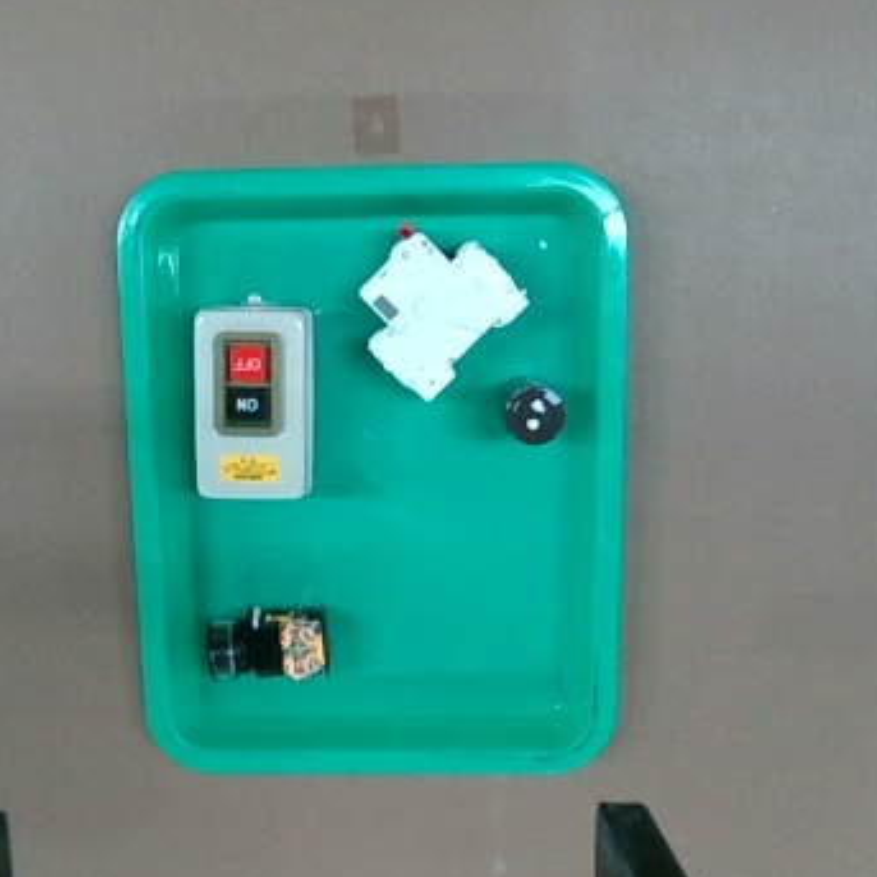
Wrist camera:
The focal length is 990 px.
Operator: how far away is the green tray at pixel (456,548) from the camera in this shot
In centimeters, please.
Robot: ~56.2 cm
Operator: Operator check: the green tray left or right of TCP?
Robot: right
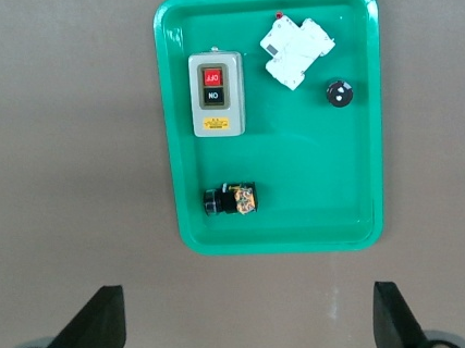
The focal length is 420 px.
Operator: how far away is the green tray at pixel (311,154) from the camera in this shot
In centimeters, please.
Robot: ~54.7 cm
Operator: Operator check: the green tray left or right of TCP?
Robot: right
